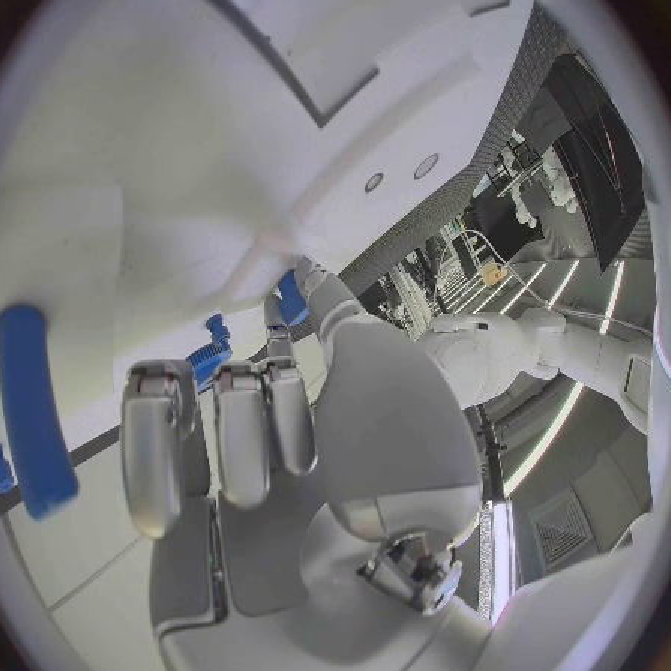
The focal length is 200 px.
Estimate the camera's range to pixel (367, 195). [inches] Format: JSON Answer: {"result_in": 5}
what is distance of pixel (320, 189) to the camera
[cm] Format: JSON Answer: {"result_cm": 9}
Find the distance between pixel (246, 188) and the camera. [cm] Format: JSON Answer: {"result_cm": 6}
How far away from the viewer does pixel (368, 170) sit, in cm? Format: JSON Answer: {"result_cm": 10}
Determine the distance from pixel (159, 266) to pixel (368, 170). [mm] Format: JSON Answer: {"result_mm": 106}
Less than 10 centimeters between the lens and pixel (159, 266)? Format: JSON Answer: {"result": true}
